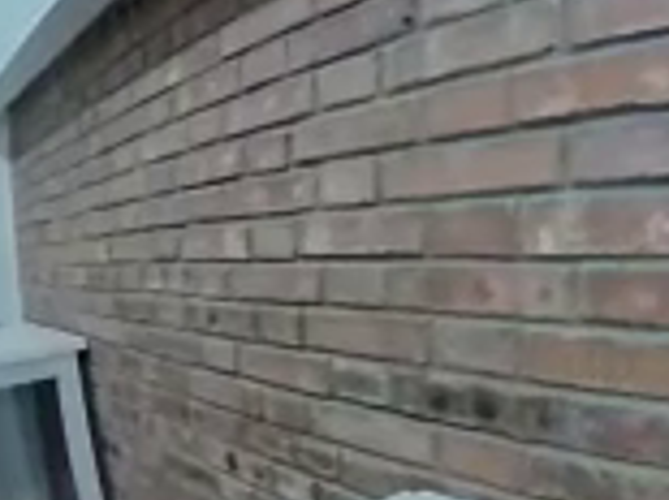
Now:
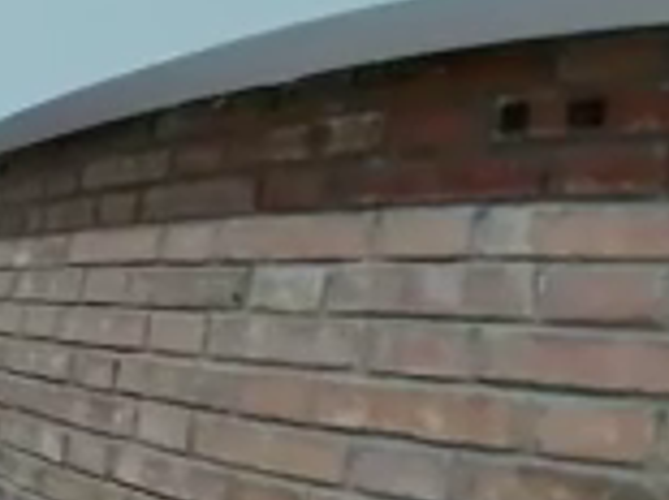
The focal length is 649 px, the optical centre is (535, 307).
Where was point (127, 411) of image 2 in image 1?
[306, 182]
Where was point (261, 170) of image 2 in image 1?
out of view
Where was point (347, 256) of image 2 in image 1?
out of view
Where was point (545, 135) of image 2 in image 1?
out of view
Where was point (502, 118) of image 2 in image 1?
out of view
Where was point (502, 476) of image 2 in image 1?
out of view
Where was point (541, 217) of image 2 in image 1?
out of view
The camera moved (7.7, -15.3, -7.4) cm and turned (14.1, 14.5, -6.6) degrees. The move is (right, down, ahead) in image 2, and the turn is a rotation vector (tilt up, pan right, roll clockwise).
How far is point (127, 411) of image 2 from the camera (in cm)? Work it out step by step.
Same point in image 1: (306, 182)
Lens distortion: too large to triangulate
Estimated depth ≈ 76.7 cm
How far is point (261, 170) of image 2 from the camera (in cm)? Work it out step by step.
Same point in image 1: out of view, so can't triangulate
Estimated depth ≈ 73.4 cm
